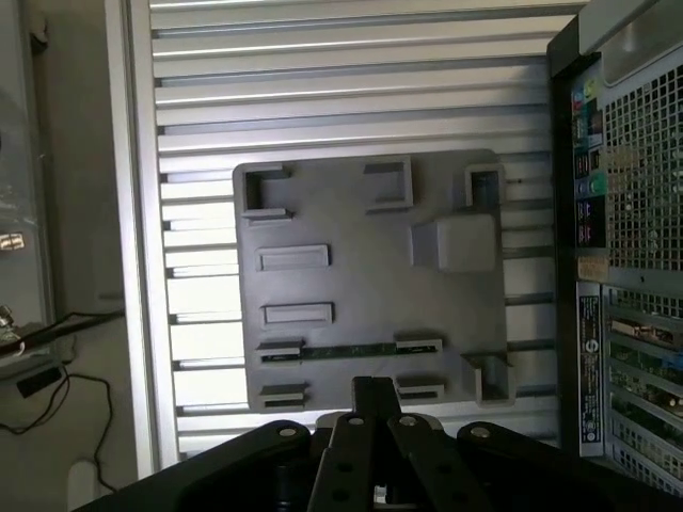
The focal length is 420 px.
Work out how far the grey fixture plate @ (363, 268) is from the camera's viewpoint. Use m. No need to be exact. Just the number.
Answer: 0.34
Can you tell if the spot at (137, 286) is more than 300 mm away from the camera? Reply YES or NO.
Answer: YES
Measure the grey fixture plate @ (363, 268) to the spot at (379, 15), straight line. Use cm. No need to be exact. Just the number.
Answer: 21
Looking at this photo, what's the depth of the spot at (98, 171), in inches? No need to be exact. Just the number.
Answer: 47
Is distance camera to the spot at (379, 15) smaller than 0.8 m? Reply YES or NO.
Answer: YES
